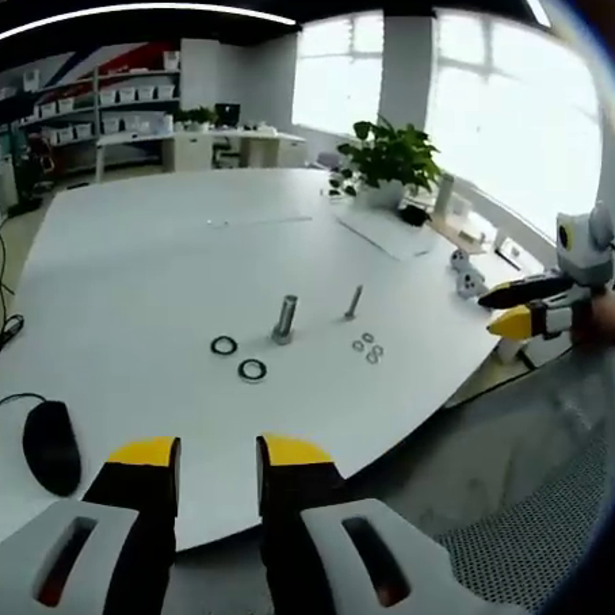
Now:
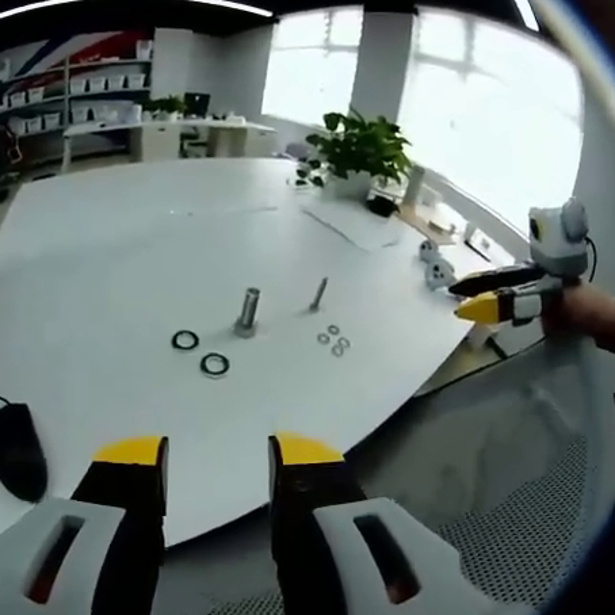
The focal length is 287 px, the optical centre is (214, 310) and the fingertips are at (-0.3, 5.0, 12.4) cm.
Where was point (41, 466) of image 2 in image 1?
[76, 464]
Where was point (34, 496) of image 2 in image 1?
[67, 492]
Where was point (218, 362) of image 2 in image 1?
[255, 367]
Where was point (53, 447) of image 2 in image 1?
[88, 445]
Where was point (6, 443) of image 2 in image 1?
[41, 440]
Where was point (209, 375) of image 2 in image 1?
[246, 380]
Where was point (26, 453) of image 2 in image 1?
[62, 450]
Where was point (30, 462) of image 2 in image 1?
[66, 459]
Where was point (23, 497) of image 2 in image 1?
[56, 493]
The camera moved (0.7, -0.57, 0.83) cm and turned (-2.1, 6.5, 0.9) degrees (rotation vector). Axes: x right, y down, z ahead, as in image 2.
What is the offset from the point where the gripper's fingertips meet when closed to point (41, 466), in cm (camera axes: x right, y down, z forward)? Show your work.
In image 1: (76, 464)
Lens distortion: too large to triangulate
Depth ≈ 21.6 cm
Right of the camera ≈ -17.2 cm
Down from the camera ≈ 15.5 cm
Offset = (right, down, depth) - fingertips = (-17.2, 15.5, 21.6) - (-0.3, 5.0, 12.4) = (-16.9, 10.5, 9.2) cm
Is that point where the fingertips would close? no
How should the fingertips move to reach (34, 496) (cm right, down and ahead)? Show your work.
In image 1: (67, 492)
Lens distortion: too large to triangulate
Depth ≈ 19.1 cm
Right of the camera ≈ -17.2 cm
Down from the camera ≈ 17.8 cm
Offset = (right, down, depth) - fingertips = (-17.2, 17.8, 19.1) - (-0.3, 5.0, 12.4) = (-16.9, 12.8, 6.7) cm
Is that point where the fingertips would close? no
